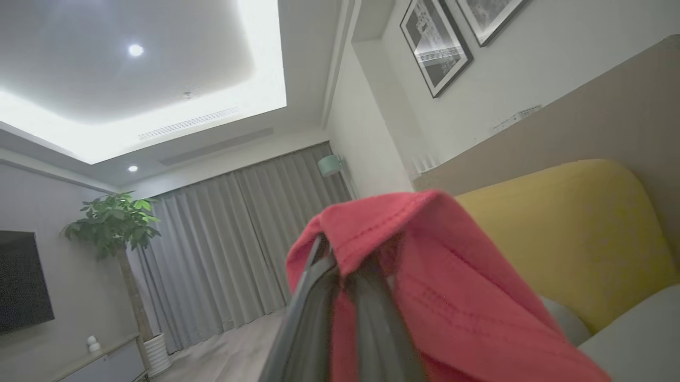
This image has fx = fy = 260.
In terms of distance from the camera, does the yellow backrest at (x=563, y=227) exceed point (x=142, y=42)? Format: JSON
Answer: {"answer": false}
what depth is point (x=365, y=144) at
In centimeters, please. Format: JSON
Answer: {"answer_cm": 268.5}
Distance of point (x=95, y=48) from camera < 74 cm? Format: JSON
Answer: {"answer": false}
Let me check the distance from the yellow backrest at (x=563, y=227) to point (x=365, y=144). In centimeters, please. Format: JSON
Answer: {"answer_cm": 214.0}
